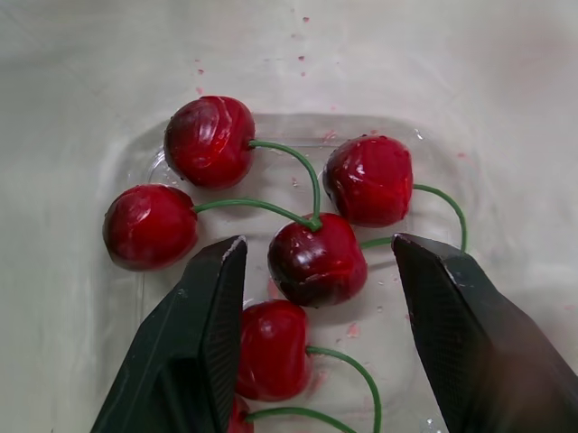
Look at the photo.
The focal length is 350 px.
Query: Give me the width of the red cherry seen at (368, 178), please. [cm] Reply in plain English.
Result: Somewhere near 3.0 centimeters.
